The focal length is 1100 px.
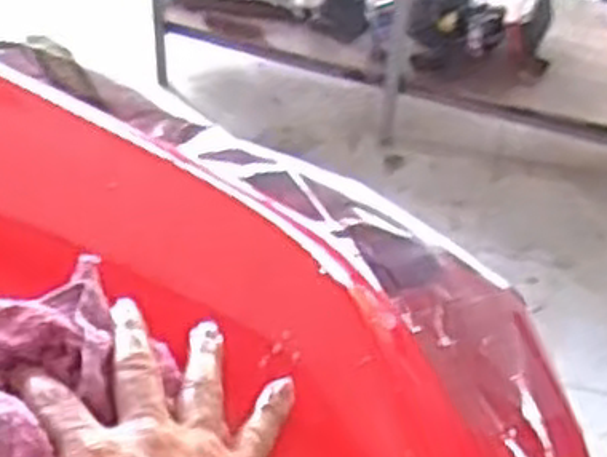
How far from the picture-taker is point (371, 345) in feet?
2.074

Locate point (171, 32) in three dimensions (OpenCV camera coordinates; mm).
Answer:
(-276, -411, 2292)

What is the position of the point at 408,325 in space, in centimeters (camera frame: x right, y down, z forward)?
(6.3, 5.8, 65.8)

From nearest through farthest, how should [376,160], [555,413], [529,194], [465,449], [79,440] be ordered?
[79,440] < [465,449] < [555,413] < [529,194] < [376,160]

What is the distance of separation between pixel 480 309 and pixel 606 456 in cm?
112.6

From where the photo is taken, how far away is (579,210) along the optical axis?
193.1 centimetres

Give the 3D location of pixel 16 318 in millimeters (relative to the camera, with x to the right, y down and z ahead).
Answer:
(-141, 44, 544)

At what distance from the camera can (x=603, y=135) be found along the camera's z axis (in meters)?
2.039

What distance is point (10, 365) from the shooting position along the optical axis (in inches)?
21.40

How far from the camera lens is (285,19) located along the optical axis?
2249 mm

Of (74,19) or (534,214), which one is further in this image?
(74,19)

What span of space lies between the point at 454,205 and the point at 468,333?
4.395ft

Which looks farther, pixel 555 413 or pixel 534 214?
pixel 534 214

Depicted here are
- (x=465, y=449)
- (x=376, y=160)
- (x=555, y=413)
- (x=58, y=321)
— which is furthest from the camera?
(x=376, y=160)

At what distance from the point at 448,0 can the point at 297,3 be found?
335 mm

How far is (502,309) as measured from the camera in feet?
2.259

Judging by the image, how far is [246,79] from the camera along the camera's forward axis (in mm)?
2280

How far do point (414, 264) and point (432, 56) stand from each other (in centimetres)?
152.6

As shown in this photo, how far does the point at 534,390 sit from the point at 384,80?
4.896ft

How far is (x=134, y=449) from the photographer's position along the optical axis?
0.479 m

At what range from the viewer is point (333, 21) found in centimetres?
221.4

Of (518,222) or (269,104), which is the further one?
(269,104)

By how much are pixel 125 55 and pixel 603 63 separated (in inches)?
38.73
